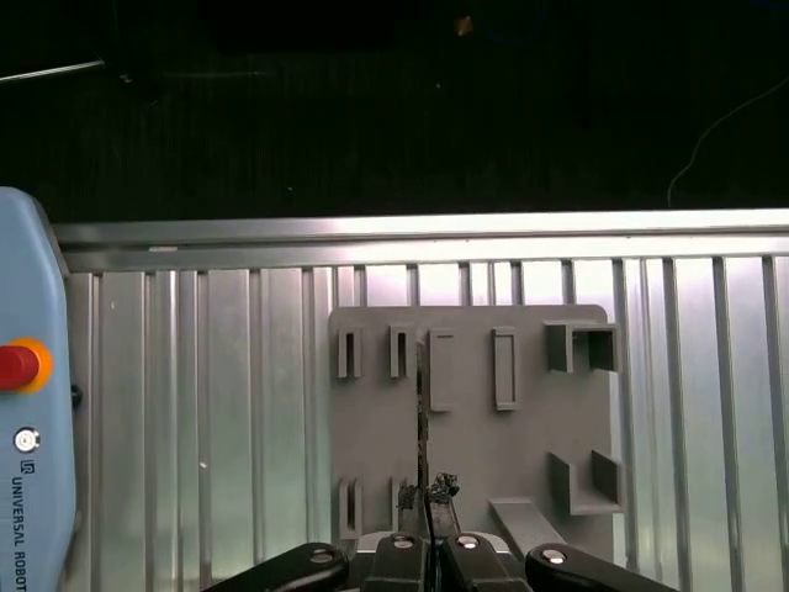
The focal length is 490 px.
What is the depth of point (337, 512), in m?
0.36
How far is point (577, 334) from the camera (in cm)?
36.2
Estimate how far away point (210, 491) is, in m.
0.36
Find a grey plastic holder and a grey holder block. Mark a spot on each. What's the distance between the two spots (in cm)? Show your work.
Grey plastic holder: at (519, 426), depth ≈ 35.9 cm
Grey holder block: at (589, 490), depth ≈ 34.8 cm
Gap in the image plane ≈ 6.5 cm
Depth gap = 35.9 − 34.8 = 1.1 cm
Total distance = √(gap in the image plane² + depth gap²) = √(6.5² + 1.1²) = 6.6 cm
